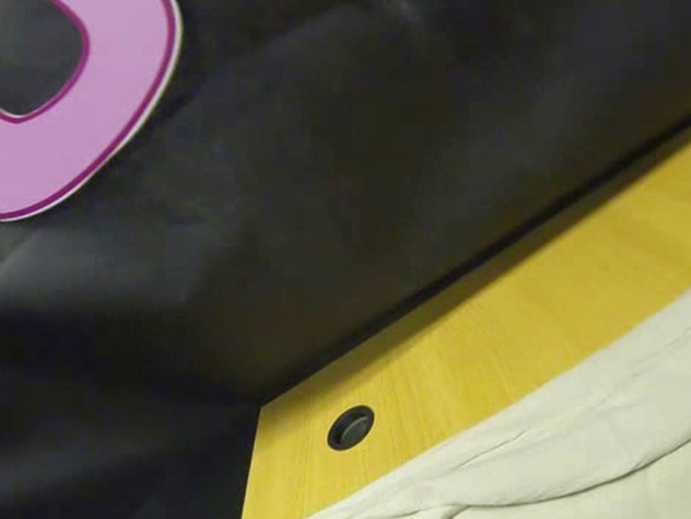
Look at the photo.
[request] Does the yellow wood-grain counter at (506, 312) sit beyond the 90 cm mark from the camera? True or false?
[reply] false
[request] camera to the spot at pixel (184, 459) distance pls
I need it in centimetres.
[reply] 52
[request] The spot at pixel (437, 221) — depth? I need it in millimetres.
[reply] 458
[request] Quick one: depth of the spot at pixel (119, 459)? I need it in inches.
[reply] 19
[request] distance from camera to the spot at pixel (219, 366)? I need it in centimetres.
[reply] 49
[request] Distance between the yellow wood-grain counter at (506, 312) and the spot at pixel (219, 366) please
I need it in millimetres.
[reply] 309
